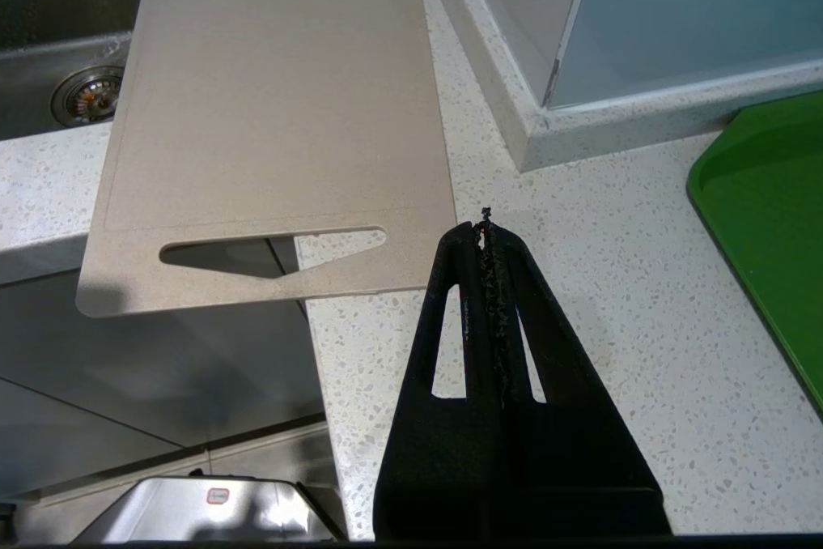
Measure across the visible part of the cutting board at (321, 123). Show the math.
Real size ≈ 24.9 cm
Edges: (110, 142), (439, 113)
Apparent size = sqrt((439 - 110)^2 + (142 - 113)^2) = 330 px
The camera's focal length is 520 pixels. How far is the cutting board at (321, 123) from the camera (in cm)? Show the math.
Distance = focal length * real size / apparent size = 520 * 24.9 / 330 = 39.2 cm
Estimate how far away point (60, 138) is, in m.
0.385
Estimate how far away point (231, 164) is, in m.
0.378
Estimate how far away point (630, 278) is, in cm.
34.4
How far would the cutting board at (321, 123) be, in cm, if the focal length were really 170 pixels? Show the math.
Distance = focal length * real size / apparent size = 170 * 24.9 / 330 = 12.8 cm
